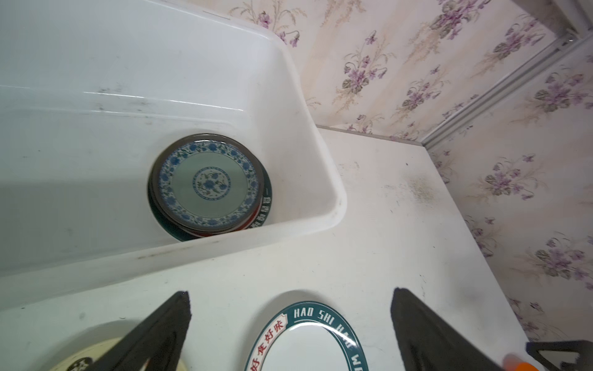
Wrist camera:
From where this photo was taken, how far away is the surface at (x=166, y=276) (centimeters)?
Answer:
25.6 centimeters from the camera.
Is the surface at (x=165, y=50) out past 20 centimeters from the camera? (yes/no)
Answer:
yes
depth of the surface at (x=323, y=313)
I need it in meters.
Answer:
The surface at (x=323, y=313) sits about 0.302 meters away.
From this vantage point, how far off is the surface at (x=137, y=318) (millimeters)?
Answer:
It's roughly 229 millimeters from the lens.
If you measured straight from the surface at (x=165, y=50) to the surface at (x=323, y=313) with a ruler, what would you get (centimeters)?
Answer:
roughly 42.4 centimeters
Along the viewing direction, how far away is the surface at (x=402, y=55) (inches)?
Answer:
It's about 18.3 inches away.
